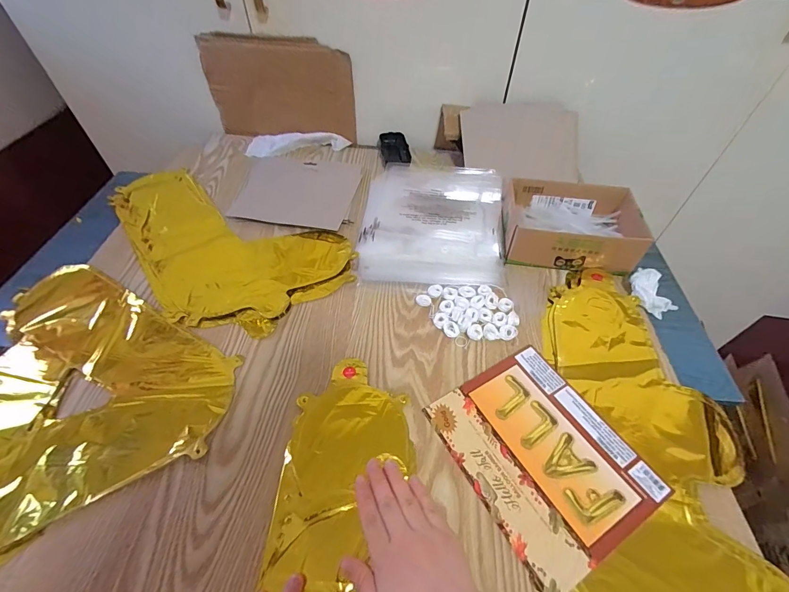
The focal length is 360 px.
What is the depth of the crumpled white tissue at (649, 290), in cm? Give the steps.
Edge pixels: (637, 269), (661, 318)
Real size ≈ 7.8 cm
Size in pixels = √((661 − 637)² + (318 − 269)²) = 55 px
Distance = focal length × real size / size in pixels = 360 × 7.8 / 55 = 51.1 cm
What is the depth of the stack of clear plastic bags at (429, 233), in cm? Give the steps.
Edge pixels: (358, 234), (502, 234)
Real size ≈ 23.9 cm
Size in pixels = 502 − 358 = 144 px
Distance = focal length × real size / size in pixels = 360 × 23.9 / 144 = 59.8 cm
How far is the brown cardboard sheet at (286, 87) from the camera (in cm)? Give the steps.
Edge pixels: (206, 80), (354, 89)
Real size ≈ 28.3 cm
Size in pixels = √((354 − 206)² + (89 − 80)²) = 148 px
Distance = focal length × real size / size in pixels = 360 × 28.3 / 148 = 68.8 cm
